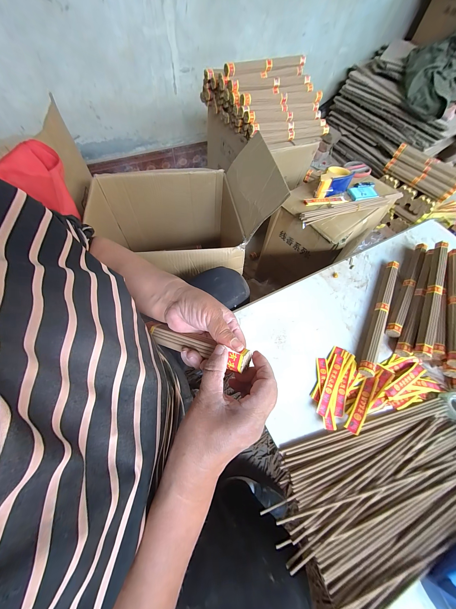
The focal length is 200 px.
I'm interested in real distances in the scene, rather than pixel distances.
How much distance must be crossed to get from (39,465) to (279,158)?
1006mm

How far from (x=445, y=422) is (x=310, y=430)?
0.815 ft

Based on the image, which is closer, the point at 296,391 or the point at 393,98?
the point at 296,391

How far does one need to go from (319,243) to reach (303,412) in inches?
20.63

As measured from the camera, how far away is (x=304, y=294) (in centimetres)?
46.7

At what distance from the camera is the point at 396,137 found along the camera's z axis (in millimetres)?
1230

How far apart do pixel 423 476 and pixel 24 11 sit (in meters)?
1.633

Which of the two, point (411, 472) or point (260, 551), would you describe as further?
point (411, 472)

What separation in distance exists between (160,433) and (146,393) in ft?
0.136

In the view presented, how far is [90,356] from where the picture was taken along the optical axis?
6.52 inches

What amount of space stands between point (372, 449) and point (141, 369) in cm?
39.3

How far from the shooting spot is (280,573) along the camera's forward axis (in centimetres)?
26.4

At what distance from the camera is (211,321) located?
0.711ft

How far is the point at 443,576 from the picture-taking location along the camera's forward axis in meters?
0.258

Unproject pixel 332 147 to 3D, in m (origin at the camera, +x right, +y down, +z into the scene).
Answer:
(0.774, -1.157, 1.472)

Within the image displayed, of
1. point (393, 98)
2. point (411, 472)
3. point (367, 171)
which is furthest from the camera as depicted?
point (393, 98)

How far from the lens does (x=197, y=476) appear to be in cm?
16.3

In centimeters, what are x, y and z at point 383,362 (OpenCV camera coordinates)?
(31.8, 11.9, 40.7)

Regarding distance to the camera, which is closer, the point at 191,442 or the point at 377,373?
the point at 191,442

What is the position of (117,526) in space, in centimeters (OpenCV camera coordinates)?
(-8.2, 16.4, 14.7)

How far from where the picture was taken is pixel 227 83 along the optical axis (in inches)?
26.18

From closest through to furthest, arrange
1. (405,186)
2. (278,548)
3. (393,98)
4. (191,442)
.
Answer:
(191,442) → (278,548) → (405,186) → (393,98)

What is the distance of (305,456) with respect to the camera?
0.319 metres
